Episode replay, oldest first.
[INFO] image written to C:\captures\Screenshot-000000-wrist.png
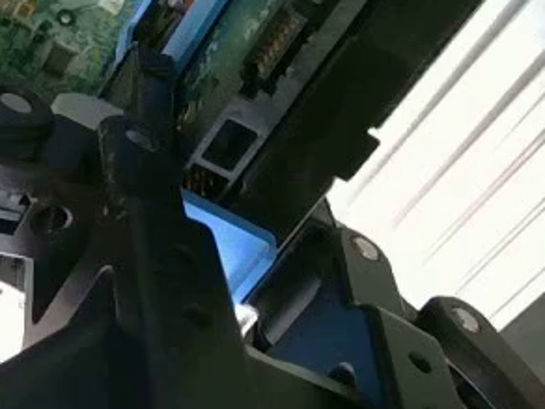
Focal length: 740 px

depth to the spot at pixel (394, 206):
55.6 centimeters
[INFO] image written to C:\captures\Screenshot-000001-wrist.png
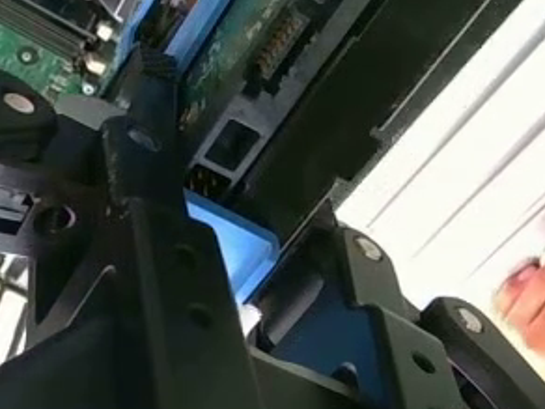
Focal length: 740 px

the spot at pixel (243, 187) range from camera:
13.4 centimeters
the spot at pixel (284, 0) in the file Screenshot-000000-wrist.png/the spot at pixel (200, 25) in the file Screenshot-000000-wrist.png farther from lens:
The spot at pixel (200, 25) in the file Screenshot-000000-wrist.png
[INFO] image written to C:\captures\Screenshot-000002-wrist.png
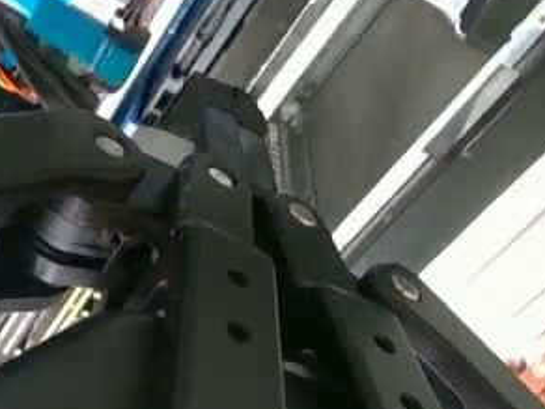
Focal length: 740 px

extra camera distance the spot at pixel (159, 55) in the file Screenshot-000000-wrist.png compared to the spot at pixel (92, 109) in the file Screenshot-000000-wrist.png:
2.8 centimeters
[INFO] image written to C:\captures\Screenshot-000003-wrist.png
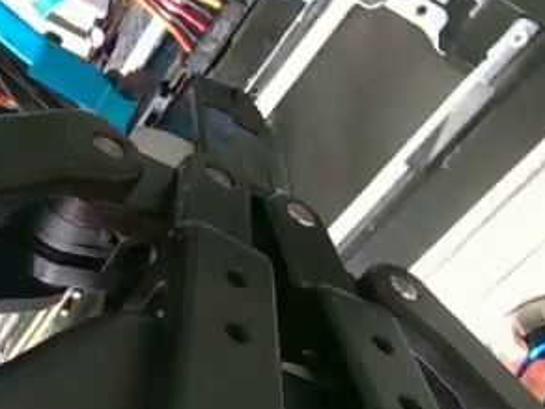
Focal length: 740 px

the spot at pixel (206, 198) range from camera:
12.2 centimeters
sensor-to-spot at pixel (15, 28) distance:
16.6 centimeters
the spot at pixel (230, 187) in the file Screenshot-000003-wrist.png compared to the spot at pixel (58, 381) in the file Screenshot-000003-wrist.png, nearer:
The spot at pixel (58, 381) in the file Screenshot-000003-wrist.png
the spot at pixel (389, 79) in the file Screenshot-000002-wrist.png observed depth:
30.2 centimeters
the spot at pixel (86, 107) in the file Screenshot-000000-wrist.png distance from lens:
12.8 centimeters
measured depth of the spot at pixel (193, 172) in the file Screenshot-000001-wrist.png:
12.9 centimeters
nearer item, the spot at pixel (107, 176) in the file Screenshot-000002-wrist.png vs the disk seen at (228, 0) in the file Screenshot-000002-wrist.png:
The spot at pixel (107, 176) in the file Screenshot-000002-wrist.png
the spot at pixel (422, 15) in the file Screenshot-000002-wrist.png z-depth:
29.7 centimeters
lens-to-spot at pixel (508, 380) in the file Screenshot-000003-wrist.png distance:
11.6 centimeters
